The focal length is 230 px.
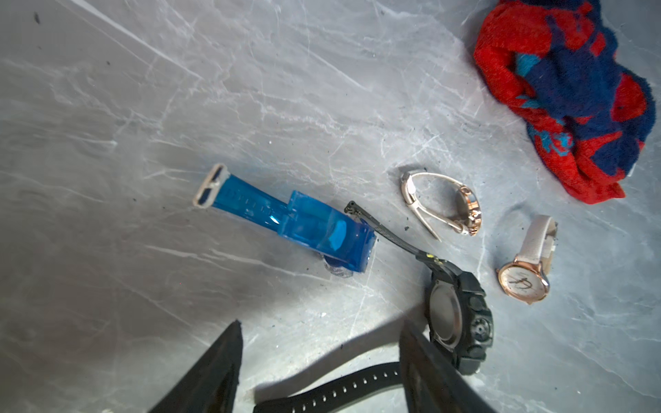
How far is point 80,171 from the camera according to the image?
146mm

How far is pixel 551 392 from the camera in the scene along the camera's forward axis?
0.192 meters

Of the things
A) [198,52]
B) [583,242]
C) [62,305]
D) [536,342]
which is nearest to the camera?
[62,305]

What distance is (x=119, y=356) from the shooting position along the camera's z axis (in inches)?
5.45

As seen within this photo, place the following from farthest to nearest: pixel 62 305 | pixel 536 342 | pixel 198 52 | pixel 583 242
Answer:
pixel 583 242
pixel 536 342
pixel 198 52
pixel 62 305

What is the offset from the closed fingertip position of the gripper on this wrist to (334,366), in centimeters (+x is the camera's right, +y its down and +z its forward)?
(0.8, 5.7, 6.6)

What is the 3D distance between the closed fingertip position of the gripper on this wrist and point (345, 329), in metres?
0.081

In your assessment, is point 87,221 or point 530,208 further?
point 530,208

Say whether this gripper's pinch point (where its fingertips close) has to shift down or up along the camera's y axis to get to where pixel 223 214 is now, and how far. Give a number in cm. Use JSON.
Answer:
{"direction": "up", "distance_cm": 4.3}

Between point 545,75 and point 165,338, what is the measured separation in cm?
32.8

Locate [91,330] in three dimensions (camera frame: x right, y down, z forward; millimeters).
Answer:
(-138, 71, 137)

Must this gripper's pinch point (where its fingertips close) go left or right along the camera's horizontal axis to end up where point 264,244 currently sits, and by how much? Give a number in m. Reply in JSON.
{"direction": "left", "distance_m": 0.042}

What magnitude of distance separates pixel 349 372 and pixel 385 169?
0.143 metres

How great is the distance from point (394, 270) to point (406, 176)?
2.70 inches

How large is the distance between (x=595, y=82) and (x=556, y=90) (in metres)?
0.022

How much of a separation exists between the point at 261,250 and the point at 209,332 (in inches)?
2.25

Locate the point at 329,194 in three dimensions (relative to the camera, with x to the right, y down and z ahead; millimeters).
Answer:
(5, -6, 176)

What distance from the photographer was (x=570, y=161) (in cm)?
21.0

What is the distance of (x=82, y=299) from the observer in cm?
13.8

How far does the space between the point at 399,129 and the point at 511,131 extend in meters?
0.117

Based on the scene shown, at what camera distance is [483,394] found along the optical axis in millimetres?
180

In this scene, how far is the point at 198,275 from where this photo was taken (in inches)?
5.99

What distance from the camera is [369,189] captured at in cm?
18.3

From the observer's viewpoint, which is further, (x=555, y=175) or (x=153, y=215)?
(x=555, y=175)

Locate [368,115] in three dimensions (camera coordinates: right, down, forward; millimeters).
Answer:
(37, -67, 191)

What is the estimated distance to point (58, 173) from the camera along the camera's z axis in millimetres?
143

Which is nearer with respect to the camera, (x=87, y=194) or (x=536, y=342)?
(x=87, y=194)
